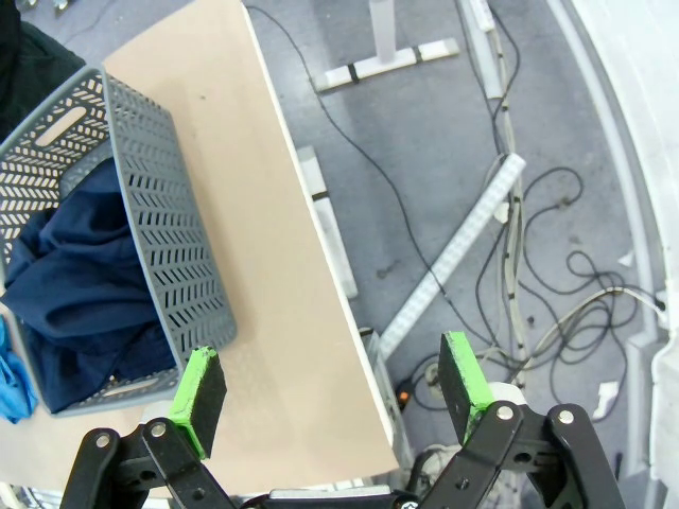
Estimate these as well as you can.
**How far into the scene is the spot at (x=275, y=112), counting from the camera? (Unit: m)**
0.37 m.

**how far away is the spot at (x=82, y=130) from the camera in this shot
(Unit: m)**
0.35 m.

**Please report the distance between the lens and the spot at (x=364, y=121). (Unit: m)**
1.24 m.

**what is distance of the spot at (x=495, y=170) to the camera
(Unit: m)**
1.18 m.

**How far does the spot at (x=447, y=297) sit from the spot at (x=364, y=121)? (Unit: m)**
0.65 m.

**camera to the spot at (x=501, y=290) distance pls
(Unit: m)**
1.21 m.

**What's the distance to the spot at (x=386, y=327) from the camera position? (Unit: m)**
1.29 m.

